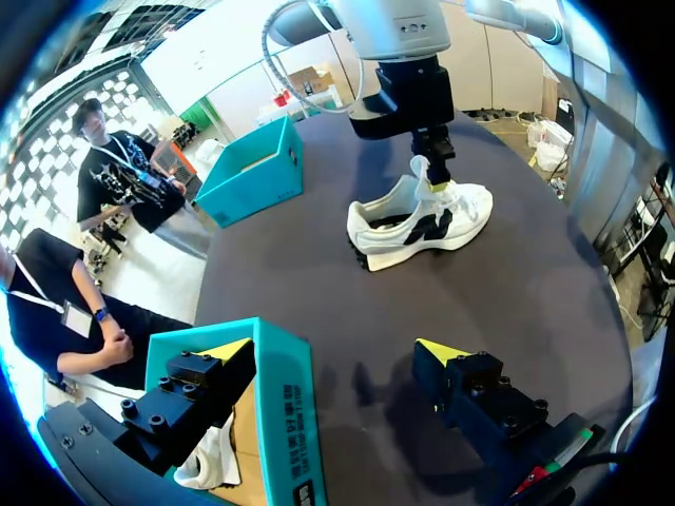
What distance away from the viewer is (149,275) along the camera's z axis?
232.8cm

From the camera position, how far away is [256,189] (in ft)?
1.857

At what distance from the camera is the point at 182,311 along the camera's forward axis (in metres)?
1.736

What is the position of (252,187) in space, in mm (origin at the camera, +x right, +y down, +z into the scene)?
(-225, -194, 557)

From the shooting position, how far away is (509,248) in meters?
0.322

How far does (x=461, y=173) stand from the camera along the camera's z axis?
0.454m

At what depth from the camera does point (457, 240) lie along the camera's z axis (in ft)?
1.148

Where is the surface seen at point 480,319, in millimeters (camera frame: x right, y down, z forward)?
(227, 96, 287)

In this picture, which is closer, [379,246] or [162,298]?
[379,246]

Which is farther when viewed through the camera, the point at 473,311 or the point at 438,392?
the point at 473,311

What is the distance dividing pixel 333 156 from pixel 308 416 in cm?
68.8

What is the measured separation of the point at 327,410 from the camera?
0.952 feet

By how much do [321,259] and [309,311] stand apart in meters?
0.111

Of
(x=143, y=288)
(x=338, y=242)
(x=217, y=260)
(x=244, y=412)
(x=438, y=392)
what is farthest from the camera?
(x=143, y=288)

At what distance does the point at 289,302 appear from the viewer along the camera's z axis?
0.424 metres

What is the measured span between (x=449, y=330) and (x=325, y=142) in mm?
728

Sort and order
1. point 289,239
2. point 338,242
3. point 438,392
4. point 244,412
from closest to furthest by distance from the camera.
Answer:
point 438,392, point 244,412, point 338,242, point 289,239

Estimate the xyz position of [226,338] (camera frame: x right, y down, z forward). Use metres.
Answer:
(-0.161, 0.119, 0.286)

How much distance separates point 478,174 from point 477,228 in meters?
0.204

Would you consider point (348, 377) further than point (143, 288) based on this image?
No

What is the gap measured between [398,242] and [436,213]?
0.079 m

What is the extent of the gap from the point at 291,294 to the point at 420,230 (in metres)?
0.269

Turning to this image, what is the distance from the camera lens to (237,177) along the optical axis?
1.713 feet
